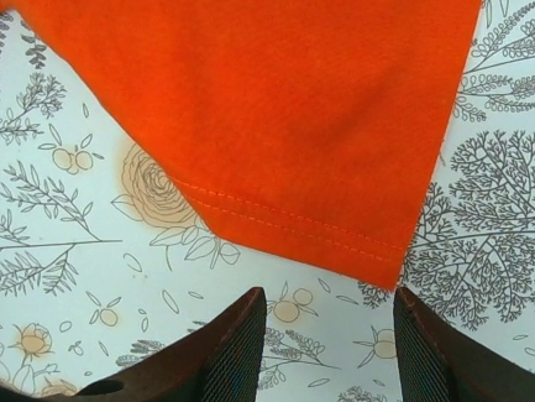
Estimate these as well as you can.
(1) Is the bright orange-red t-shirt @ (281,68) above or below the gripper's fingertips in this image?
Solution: above
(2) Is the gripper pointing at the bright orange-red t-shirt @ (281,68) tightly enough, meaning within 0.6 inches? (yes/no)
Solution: no
